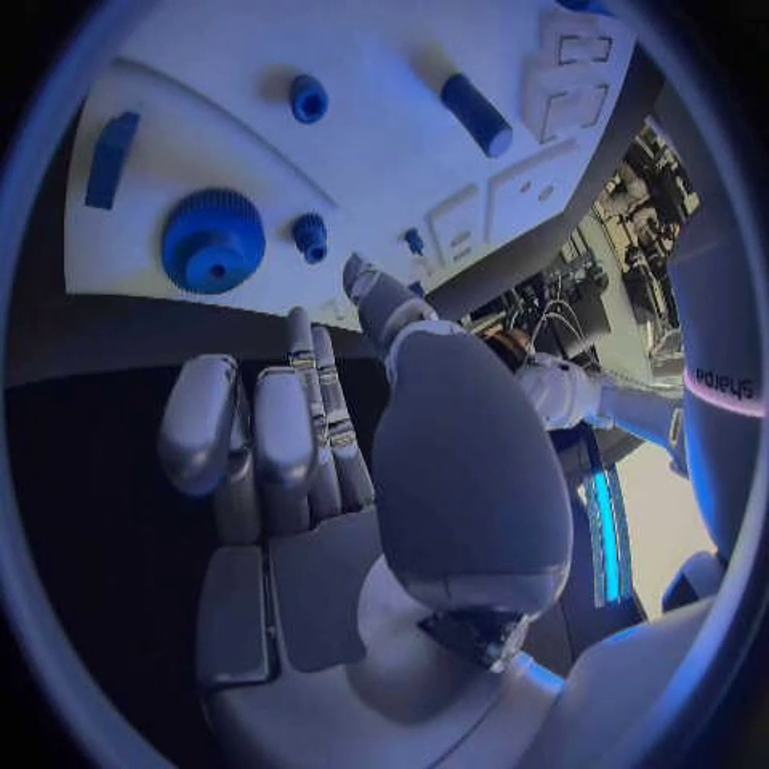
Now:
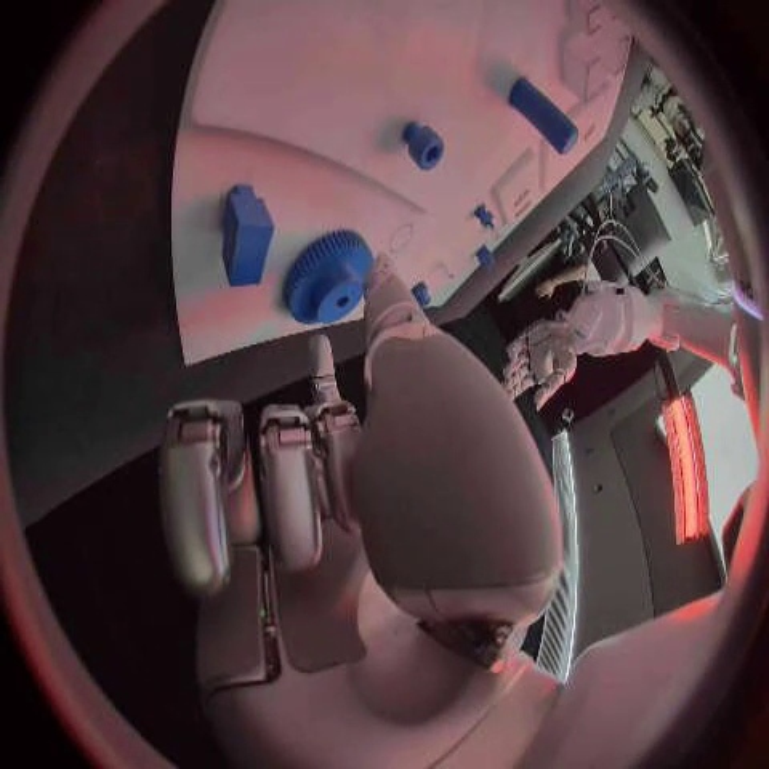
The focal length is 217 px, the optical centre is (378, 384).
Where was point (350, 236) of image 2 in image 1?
[238, 199]
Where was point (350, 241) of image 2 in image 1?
[237, 205]
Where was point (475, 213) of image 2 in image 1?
[404, 236]
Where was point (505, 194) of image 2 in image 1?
[441, 226]
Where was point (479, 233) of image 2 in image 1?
[411, 262]
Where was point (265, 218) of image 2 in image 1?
[120, 139]
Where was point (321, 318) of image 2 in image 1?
[193, 284]
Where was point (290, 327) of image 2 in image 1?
[167, 288]
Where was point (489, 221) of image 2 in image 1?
[419, 250]
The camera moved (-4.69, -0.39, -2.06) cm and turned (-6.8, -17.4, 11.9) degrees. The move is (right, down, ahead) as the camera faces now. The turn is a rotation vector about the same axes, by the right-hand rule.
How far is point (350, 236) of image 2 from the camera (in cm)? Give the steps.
Same point in image 1: (238, 199)
Lens distortion: too large to triangulate
Depth by eye ≈ 11.7 cm
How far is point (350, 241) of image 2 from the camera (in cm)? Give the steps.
Same point in image 1: (237, 205)
Lens distortion: too large to triangulate
Depth by eye ≈ 11.7 cm
